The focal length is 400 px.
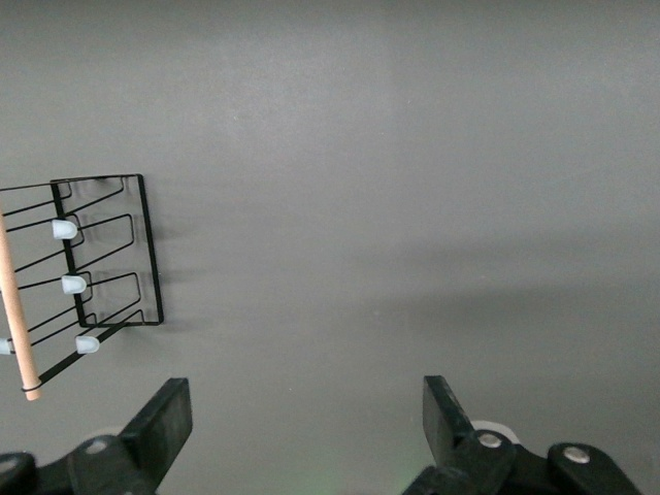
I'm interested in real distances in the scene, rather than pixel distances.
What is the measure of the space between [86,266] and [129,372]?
0.18m

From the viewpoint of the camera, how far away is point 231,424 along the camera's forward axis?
64.1 cm

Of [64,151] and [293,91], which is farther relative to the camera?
[64,151]

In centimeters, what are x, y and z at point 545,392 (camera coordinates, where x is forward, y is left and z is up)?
(58.6, -31.3, -20.8)

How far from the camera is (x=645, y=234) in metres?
0.52

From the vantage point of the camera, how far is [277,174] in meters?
0.54

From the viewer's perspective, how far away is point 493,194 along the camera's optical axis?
527mm

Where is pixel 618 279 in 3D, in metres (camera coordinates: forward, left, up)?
(0.540, -0.389, -0.038)

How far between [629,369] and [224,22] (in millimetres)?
731

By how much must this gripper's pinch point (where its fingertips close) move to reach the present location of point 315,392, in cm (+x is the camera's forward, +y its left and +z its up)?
(45.2, 1.8, -15.4)

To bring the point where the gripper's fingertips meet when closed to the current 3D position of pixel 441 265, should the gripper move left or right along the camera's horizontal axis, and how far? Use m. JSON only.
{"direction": "right", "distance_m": 0.161}

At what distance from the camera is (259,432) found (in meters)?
0.64

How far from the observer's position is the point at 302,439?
25.08 inches

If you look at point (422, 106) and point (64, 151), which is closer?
point (422, 106)

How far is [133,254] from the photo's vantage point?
0.59 meters

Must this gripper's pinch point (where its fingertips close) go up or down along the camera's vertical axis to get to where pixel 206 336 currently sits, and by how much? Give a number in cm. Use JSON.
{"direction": "down", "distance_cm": 6.7}

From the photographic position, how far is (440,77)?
49.9 cm

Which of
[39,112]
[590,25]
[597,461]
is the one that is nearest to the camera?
[597,461]

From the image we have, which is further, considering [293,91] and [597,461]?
[293,91]

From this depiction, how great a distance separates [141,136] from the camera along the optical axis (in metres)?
0.55

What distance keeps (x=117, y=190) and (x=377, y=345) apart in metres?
0.44

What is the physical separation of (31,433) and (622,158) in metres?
0.99

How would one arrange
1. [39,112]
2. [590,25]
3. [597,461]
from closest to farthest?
[597,461], [590,25], [39,112]

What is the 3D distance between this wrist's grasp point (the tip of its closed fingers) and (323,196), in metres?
0.41

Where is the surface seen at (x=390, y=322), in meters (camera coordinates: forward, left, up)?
(0.579, -0.083, -0.102)

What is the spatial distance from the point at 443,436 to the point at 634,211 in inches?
21.51

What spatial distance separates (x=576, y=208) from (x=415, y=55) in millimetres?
291
